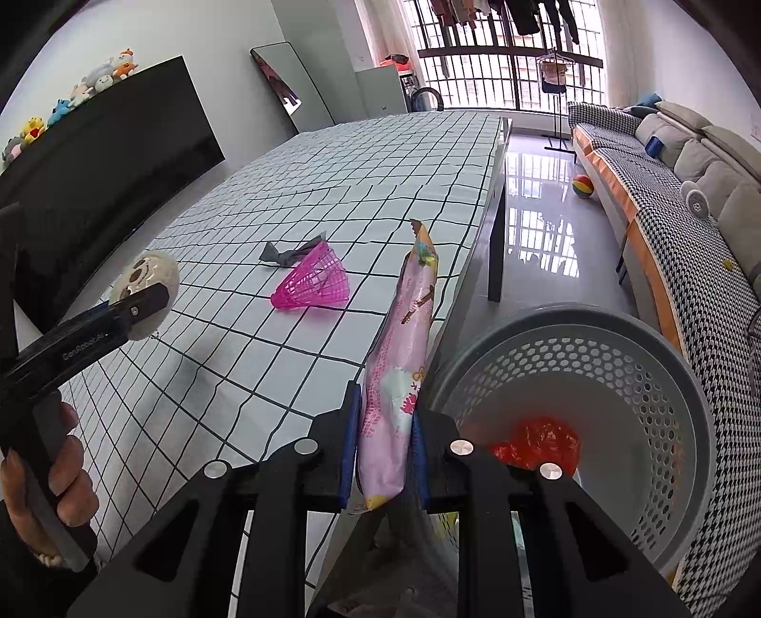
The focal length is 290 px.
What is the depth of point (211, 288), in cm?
33.2
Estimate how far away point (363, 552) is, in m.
0.14
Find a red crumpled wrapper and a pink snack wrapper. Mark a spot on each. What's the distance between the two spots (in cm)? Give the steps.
Red crumpled wrapper: pixel (537, 439), depth ≈ 31.9 cm
Pink snack wrapper: pixel (402, 366), depth ≈ 10.8 cm
Difference across the image ≈ 23.6 cm
Depth difference = 31.9 - 10.8 = 21.1 cm
Straight-line distance = sqrt(difference across the image^2 + depth difference^2) = sqrt(23.6^2 + 21.1^2) = 31.7 cm
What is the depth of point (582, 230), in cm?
136.9
